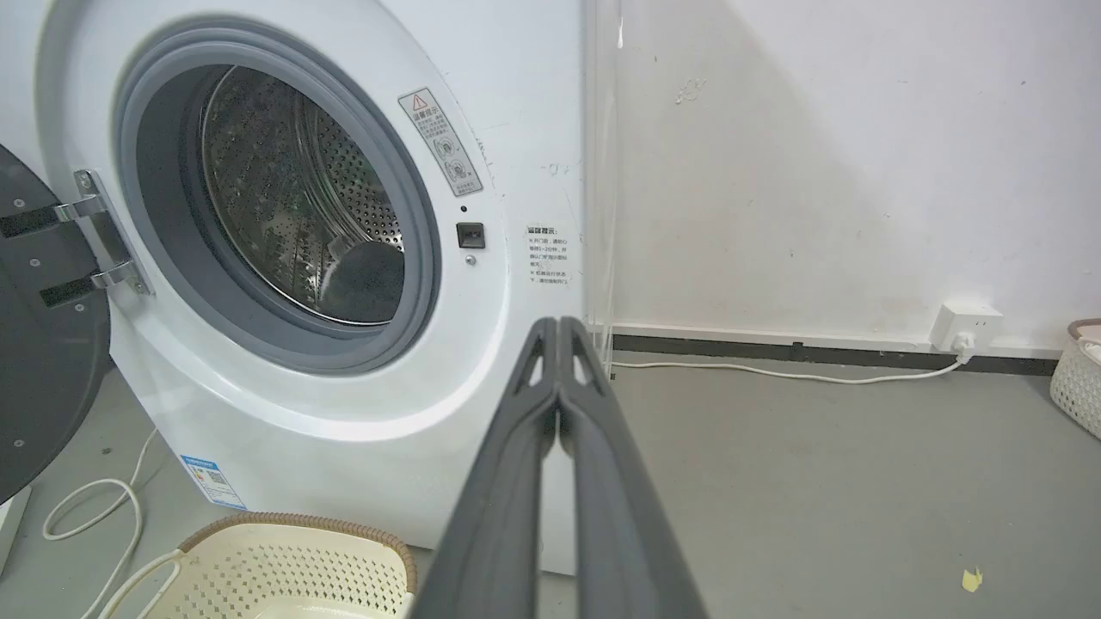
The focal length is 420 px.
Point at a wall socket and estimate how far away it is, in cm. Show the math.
Position in the image: (973, 319)
Edge pixels: (934, 324), (998, 332)
Span in pixels = √((998 - 934)² + (332 - 324)²) = 64 px
Physical span ≈ 11.3 cm
Distance = focal length · physical span / span in pixels = 420 · 11.3 / 64 = 74.2 cm
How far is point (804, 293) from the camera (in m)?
0.829
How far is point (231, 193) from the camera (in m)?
0.495
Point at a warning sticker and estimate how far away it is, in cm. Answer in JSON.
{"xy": [418, 101], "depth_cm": 30.3}
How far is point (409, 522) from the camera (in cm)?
54.9
